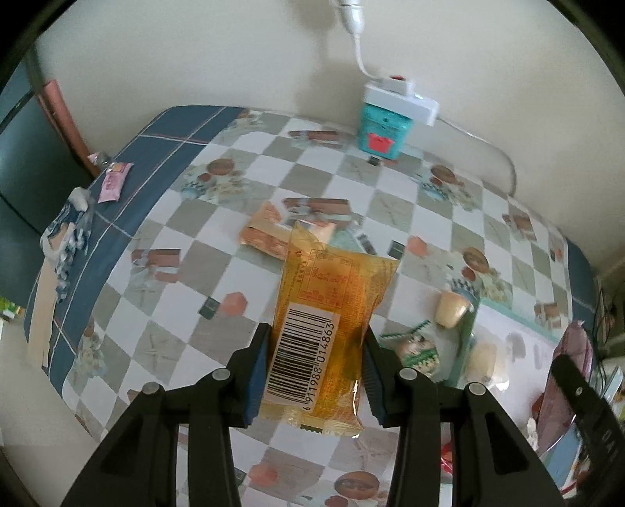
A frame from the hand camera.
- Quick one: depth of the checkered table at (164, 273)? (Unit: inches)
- approx. 11.0 inches
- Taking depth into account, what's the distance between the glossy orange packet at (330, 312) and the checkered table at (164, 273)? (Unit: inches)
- approx. 10.5 inches
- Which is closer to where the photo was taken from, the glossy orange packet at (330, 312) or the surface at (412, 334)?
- the glossy orange packet at (330, 312)
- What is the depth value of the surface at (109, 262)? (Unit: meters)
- approx. 0.280 meters
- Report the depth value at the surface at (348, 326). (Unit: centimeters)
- approx. 10.7 centimeters
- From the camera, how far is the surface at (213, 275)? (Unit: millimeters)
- approx. 280 millimeters
